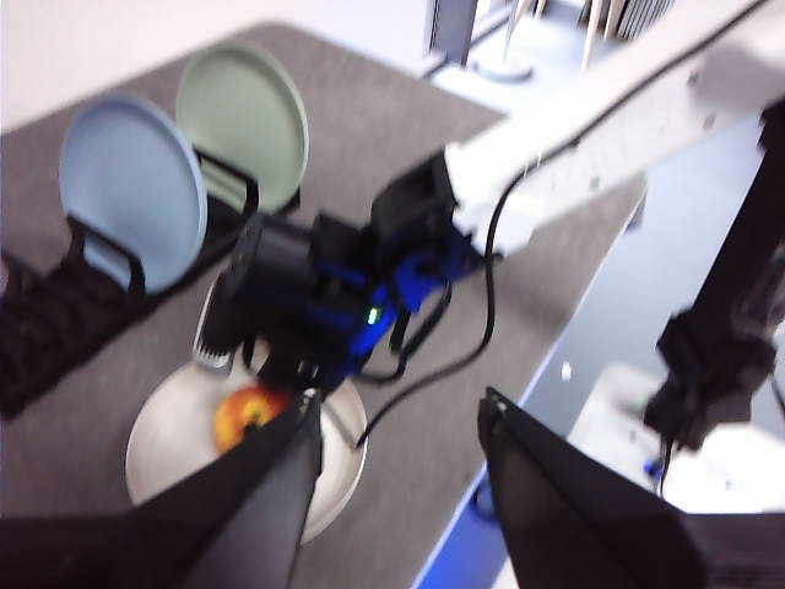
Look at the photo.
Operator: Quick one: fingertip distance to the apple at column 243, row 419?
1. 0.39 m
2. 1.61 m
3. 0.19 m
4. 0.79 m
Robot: 1
